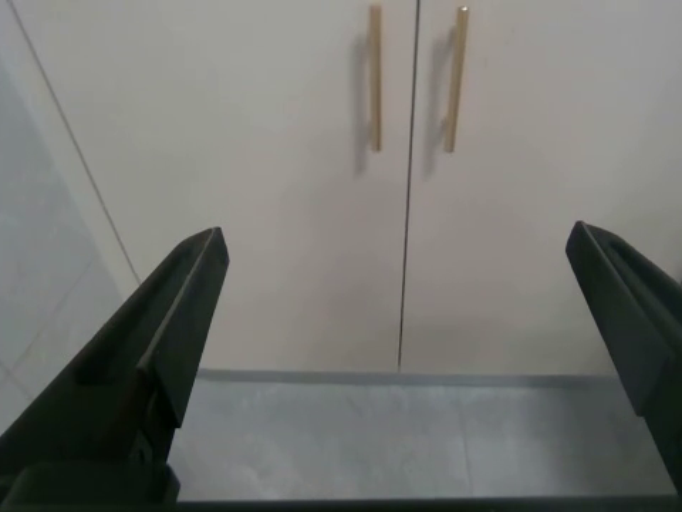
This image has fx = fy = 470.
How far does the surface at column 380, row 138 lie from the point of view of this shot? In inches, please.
19.8 inches.
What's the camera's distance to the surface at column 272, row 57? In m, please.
0.480 meters.
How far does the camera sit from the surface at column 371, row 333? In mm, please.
761 millimeters.
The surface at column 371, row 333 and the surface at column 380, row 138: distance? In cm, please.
36.5 centimeters.
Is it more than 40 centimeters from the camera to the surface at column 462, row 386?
Yes.
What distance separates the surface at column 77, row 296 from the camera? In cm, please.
63.5 centimeters.
